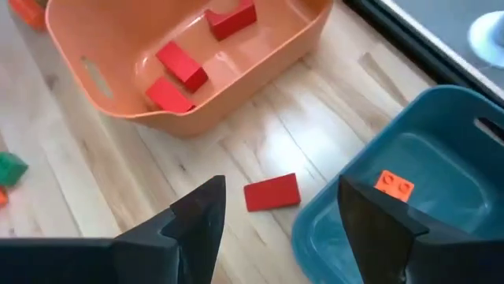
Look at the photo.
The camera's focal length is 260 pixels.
(1) Getting the orange block located at (392, 184) to the red block located at (273, 193) means moving it which way on screen, right or left?
Solution: left
(2) which way does the green block located at (12, 166) need to move to get to the orange bin located at (111, 34)? left or right?
Solution: right
(3) In the frame, is the teal bin located at (438, 146) right or left of the jaws?
Solution: right
(4) Assess: does a 25 cm forward motion of the gripper leave the fingertips short of the green block located at (12, 166)? Yes or no?
Solution: no
(5) Should the gripper move down or up in the image if it needs to back off from the red block located at (273, 193)?
Solution: up
(6) Going by the picture alone, is the orange block located at (392, 184) up or down from the orange bin located at (111, 34)? One word.
Solution: down
(7) If the robot picked up the green block located at (12, 166), which way would it have to carry it in the image to reach the orange bin located at (111, 34), down or up?
Solution: up
